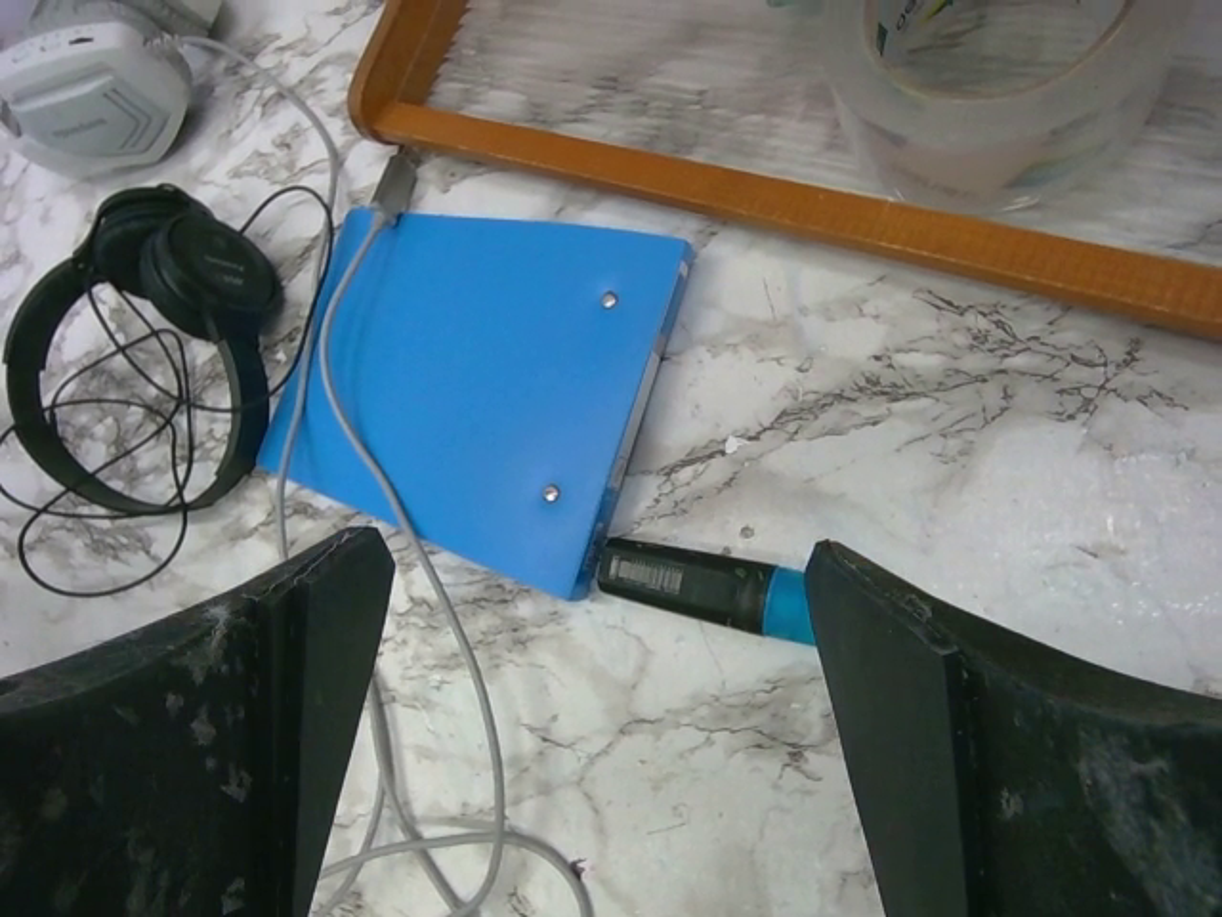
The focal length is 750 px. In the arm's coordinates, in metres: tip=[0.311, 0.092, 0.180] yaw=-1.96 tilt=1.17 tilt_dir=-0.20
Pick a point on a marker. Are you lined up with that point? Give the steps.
Marker: at (722, 591)
Going straight down, the gripper lands at: (769, 606)
Error right in the image: about -0.018 m
Error up in the image: about 0.007 m
Image right, in the arm's axes = (cos(yaw), sin(yaw)) = (cos(-1.96), sin(-1.96)) = (-0.379, -0.925)
Image up, in the arm's axes = (-sin(yaw), cos(yaw)) = (0.925, -0.379)
Move = error right * image right + error up * image up = -0.018 * (-0.379, -0.925) + 0.007 * (0.925, -0.379) = (0.013, 0.014) m
Target = tip + move = (0.311, 0.092) + (0.013, 0.014) = (0.324, 0.106) m
Length of the move = sqrt(0.013^2 + 0.014^2) = 0.019 m
Lined up (within 0.02 m)? 0.019 < 0.02, so yes
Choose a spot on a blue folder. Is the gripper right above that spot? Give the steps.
Blue folder: at (493, 383)
Going straight down, the gripper lands at: (769, 606)
Error right in the image: about -0.121 m
Error up in the image: about 0.107 m
Image right, in the arm's axes = (cos(yaw), sin(yaw)) = (cos(-1.96), sin(-1.96)) = (-0.379, -0.925)
Image up, in the arm's axes = (-sin(yaw), cos(yaw)) = (0.925, -0.379)
Move = error right * image right + error up * image up = -0.121 * (-0.379, -0.925) + 0.107 * (0.925, -0.379) = (0.145, 0.071) m
Target = tip + move = (0.311, 0.092) + (0.145, 0.071) = (0.456, 0.163) m
Length of the move = sqrt(0.145^2 + 0.071^2) = 0.161 m
Lined up (within 0.02 m)? 0.161 >= 0.02, so no
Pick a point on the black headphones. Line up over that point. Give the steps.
Black headphones: at (155, 243)
Going straight down, the gripper lands at: (769, 606)
Error right in the image: about -0.302 m
Error up in the image: about 0.201 m
Image right, in the arm's axes = (cos(yaw), sin(yaw)) = (cos(-1.96), sin(-1.96)) = (-0.379, -0.925)
Image up, in the arm's axes = (-sin(yaw), cos(yaw)) = (0.925, -0.379)
Move = error right * image right + error up * image up = -0.302 * (-0.379, -0.925) + 0.201 * (0.925, -0.379) = (0.300, 0.203) m
Target = tip + move = (0.311, 0.092) + (0.300, 0.203) = (0.611, 0.295) m
Length of the move = sqrt(0.300^2 + 0.203^2) = 0.362 m
Lined up to begin with (within 0.02 m)? 0.362 >= 0.02, so no
